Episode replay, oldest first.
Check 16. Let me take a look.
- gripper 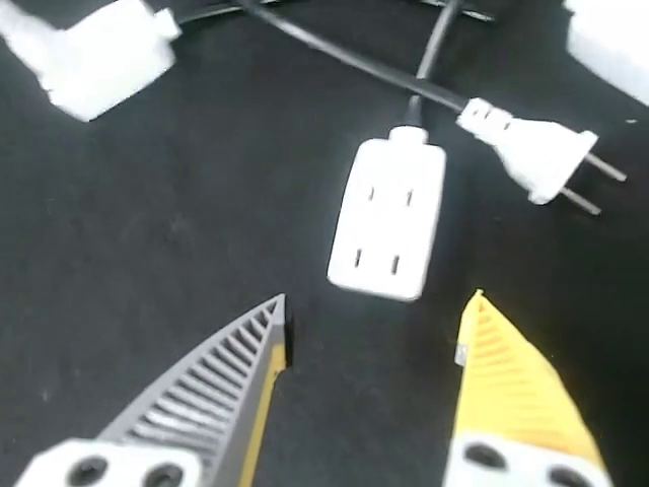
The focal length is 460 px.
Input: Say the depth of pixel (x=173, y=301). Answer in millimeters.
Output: 183 millimetres.
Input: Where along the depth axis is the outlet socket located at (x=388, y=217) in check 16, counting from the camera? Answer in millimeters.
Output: 146 millimetres.
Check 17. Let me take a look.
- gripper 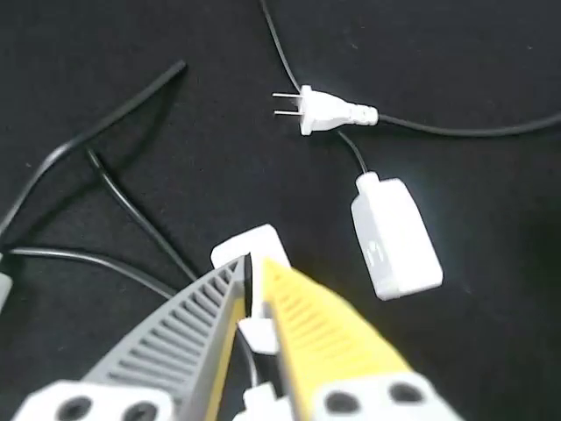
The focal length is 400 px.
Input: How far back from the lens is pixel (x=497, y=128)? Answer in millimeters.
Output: 215 millimetres.
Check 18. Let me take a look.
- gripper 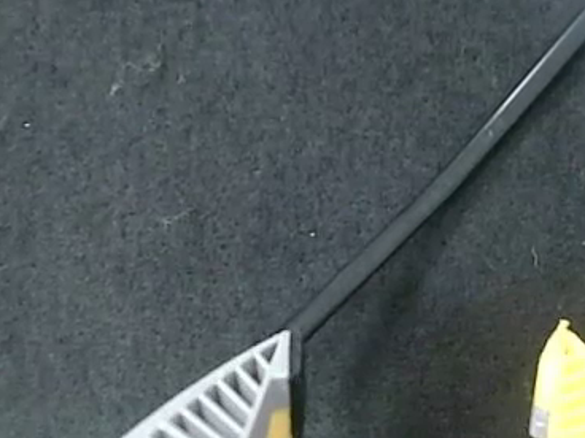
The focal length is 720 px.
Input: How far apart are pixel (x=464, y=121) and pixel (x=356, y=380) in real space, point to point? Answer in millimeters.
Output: 58 millimetres.
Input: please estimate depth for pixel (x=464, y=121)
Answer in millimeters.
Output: 151 millimetres.
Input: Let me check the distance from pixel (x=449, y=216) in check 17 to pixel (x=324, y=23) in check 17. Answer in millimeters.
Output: 123 millimetres.
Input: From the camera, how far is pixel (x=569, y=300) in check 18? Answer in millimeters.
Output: 139 millimetres.
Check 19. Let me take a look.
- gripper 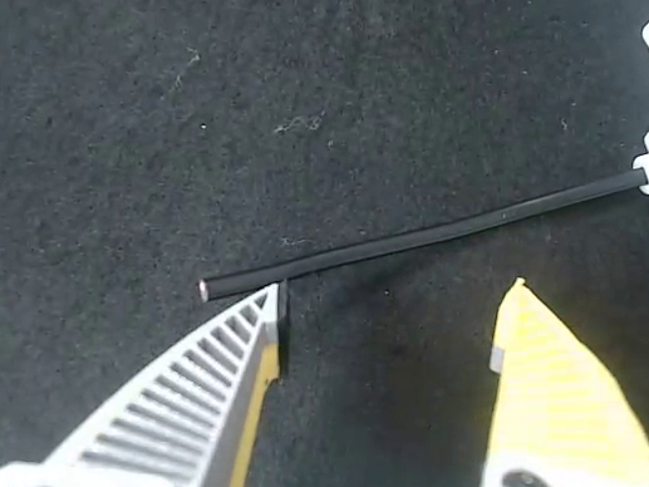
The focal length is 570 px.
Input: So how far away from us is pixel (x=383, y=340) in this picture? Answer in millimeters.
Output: 163 millimetres.
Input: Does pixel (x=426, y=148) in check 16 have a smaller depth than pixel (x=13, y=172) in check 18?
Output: Yes.
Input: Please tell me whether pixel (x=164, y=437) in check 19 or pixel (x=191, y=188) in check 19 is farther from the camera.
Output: Pixel (x=191, y=188) in check 19.
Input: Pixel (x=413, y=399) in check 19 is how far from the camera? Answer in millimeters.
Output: 160 millimetres.
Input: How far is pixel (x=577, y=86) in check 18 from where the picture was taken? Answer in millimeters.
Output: 147 millimetres.
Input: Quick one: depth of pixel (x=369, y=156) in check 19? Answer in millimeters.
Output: 171 millimetres.
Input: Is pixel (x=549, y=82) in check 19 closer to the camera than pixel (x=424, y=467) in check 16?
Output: No.
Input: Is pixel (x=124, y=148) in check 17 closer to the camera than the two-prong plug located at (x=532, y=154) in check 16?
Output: No.
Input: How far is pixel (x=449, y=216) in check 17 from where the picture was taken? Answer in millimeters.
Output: 199 millimetres.
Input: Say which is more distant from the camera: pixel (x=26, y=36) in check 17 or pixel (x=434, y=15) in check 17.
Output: Pixel (x=434, y=15) in check 17.
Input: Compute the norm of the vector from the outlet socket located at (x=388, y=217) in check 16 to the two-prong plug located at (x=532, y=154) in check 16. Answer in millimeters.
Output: 48 millimetres.
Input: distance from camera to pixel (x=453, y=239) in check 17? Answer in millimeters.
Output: 196 millimetres.
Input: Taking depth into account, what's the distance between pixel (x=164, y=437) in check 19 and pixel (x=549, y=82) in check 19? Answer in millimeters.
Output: 150 millimetres.
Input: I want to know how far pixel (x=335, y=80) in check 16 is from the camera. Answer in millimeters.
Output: 179 millimetres.
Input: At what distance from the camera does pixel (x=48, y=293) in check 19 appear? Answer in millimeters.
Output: 164 millimetres.
